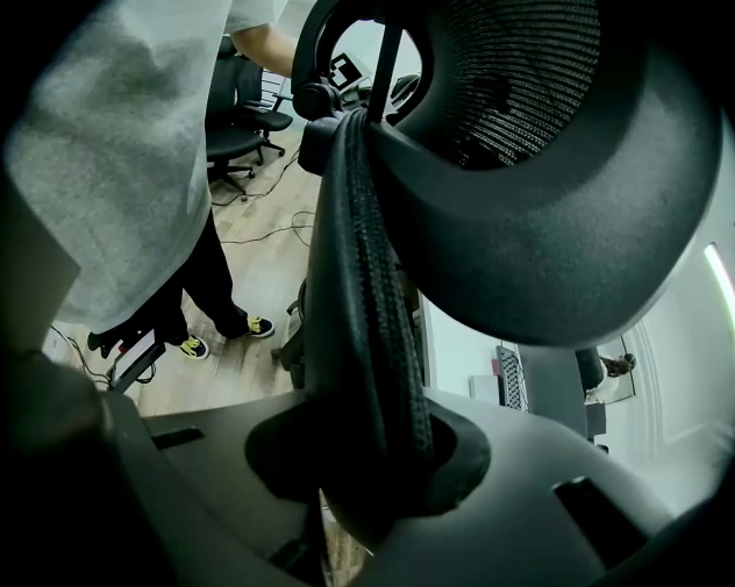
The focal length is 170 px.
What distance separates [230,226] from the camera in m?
0.998

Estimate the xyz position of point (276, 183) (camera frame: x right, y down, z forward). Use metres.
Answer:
(-0.840, -1.012, 1.354)

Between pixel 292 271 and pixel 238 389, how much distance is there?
764mm

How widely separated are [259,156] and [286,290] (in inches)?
57.74

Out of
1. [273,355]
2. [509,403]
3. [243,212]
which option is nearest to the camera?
[509,403]

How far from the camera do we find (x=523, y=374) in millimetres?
565

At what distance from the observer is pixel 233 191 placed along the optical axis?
43.32 inches

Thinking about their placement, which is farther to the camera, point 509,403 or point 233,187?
point 233,187

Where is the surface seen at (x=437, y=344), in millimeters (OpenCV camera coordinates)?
(178, 130, 419)

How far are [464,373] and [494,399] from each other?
0.463 feet

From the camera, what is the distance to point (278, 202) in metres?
1.276

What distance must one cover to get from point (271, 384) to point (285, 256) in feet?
2.634

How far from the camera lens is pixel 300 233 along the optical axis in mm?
1270

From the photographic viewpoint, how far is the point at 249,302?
900mm

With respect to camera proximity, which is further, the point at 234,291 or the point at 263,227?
the point at 263,227

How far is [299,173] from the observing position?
5.118 ft

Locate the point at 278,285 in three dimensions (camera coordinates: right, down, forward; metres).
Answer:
(-0.554, -0.050, 1.029)

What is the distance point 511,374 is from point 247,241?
1528mm

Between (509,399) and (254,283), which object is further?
(254,283)

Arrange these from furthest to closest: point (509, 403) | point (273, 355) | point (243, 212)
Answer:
1. point (243, 212)
2. point (273, 355)
3. point (509, 403)

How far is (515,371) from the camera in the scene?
1.544ft

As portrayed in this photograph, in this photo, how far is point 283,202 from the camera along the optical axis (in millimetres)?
1300

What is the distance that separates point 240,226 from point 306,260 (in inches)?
21.40
